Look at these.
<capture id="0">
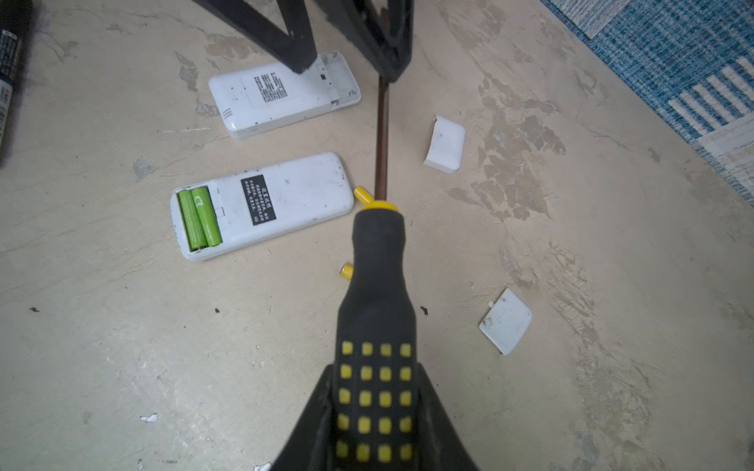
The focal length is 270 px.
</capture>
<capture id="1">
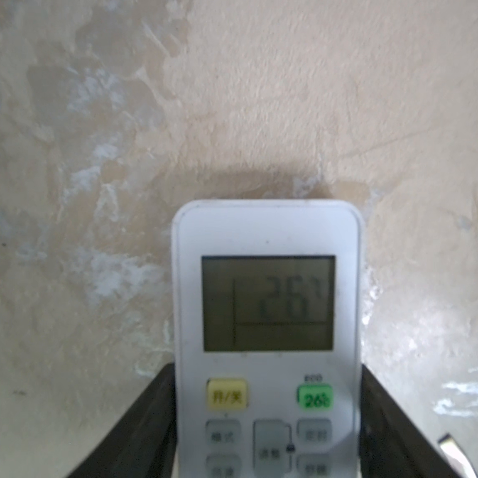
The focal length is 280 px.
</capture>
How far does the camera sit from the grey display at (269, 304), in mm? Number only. 79
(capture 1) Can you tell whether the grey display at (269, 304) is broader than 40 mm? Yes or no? No
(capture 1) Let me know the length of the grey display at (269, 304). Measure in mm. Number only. 37
